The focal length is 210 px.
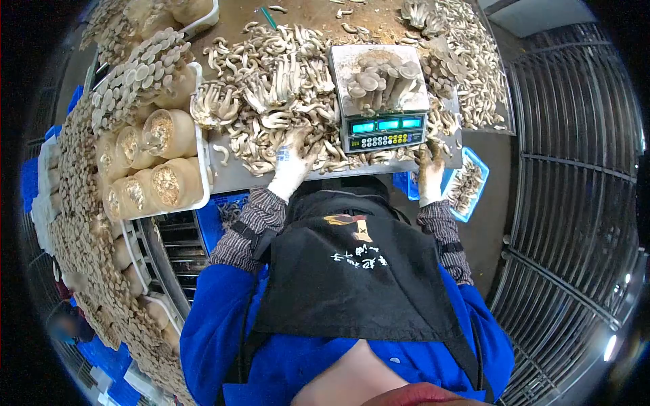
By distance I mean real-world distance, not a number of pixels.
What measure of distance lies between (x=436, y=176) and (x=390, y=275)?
309mm

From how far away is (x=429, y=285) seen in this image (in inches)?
9.09

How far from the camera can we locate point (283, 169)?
1.400 ft

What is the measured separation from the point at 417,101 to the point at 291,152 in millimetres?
368

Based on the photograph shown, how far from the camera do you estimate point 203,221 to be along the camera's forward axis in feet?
3.411

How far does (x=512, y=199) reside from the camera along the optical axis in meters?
1.516

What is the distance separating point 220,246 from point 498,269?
2.531 metres

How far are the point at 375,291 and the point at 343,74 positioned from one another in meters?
0.481

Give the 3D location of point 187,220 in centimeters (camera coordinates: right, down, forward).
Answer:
(-90.8, 10.5, 101.7)

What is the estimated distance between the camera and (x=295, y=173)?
0.427 m

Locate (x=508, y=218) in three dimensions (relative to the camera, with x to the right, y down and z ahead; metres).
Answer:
(1.781, 0.167, 1.591)

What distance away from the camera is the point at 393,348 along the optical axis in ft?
0.527

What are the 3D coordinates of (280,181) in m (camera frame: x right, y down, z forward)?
(-0.121, -0.045, 0.433)

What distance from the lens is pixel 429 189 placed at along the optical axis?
445 mm

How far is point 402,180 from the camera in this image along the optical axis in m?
1.344

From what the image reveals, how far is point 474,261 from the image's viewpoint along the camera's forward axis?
209.5 centimetres
